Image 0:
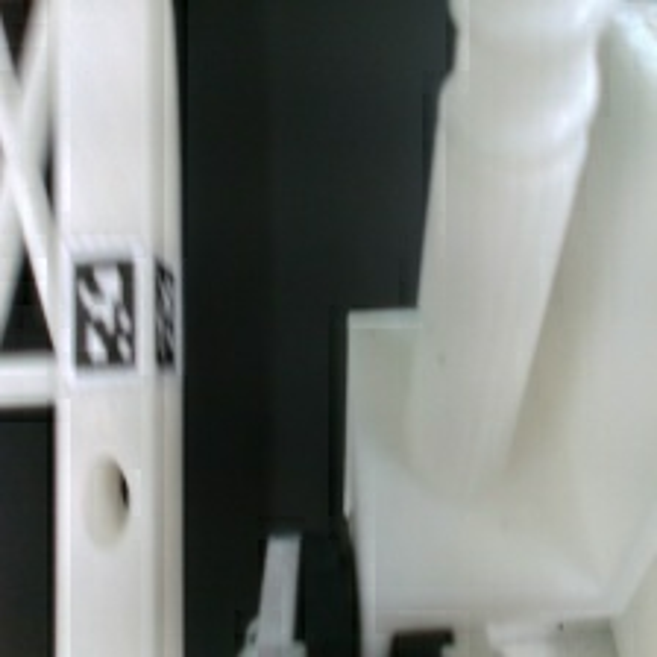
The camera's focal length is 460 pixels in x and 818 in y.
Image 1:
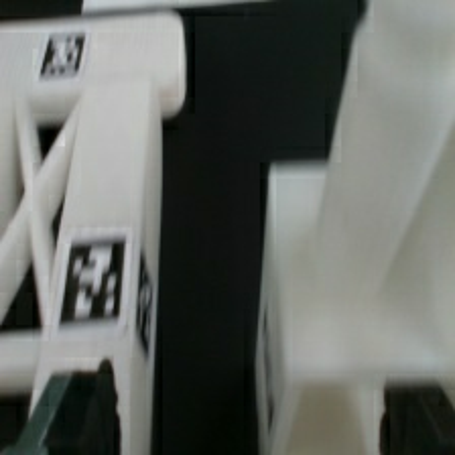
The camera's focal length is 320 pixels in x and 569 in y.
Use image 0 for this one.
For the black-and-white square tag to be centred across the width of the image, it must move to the right.
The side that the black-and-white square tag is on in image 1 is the left.
